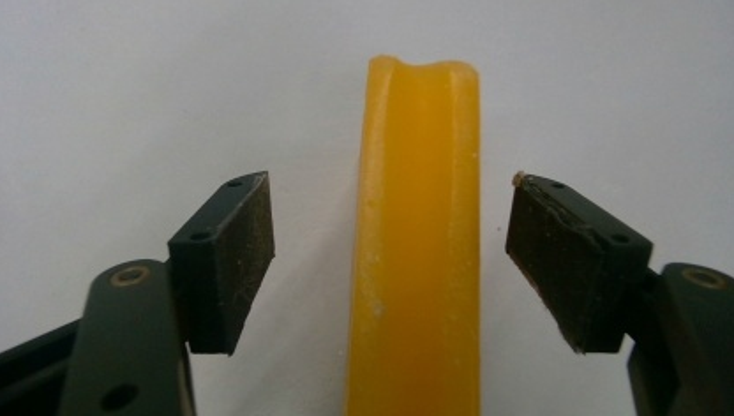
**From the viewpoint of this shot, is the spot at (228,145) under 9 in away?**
Yes

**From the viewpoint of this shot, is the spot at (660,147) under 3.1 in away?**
No

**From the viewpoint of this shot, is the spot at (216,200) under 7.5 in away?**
Yes

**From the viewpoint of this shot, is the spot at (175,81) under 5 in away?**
No

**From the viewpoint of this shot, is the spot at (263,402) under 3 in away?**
No

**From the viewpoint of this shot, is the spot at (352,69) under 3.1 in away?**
No

